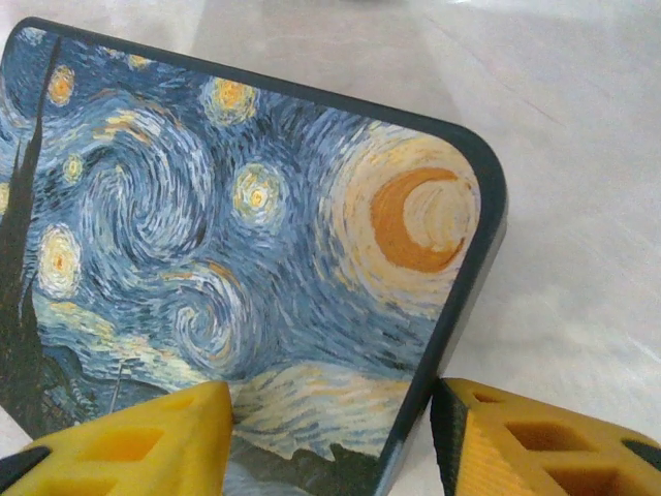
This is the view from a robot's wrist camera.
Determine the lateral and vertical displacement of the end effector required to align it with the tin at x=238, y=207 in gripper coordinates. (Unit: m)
0.022 left, 0.040 up
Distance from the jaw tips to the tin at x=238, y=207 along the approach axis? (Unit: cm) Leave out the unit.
2.0
